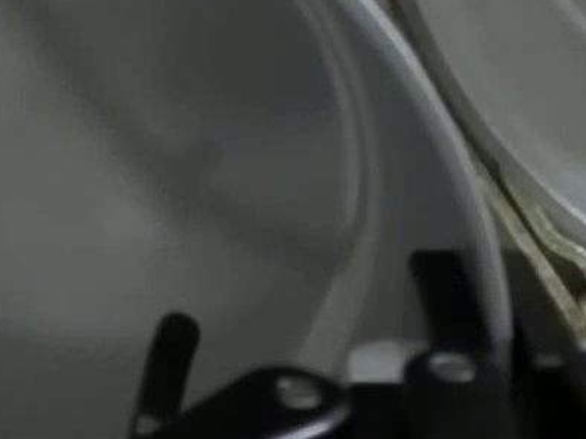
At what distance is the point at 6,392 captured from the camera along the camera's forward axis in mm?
223

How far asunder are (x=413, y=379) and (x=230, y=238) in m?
0.096

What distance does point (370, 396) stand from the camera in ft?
0.428

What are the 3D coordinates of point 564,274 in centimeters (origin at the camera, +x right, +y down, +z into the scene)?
(7.1, 1.4, 28.6)

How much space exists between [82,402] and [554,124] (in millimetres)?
110

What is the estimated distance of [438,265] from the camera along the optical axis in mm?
161

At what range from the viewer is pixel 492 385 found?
12.6 cm

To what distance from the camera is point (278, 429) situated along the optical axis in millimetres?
114

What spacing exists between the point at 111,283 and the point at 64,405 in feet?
0.091

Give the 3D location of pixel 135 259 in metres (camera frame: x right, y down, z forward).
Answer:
(-0.032, 0.008, 0.220)

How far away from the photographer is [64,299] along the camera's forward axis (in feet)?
0.733

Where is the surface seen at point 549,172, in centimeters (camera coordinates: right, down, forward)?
(4.5, -0.8, 19.1)

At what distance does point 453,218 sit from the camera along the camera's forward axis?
0.540 feet

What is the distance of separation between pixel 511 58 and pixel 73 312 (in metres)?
0.101

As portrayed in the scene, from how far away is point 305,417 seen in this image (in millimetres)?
116

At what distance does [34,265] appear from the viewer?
22.1cm
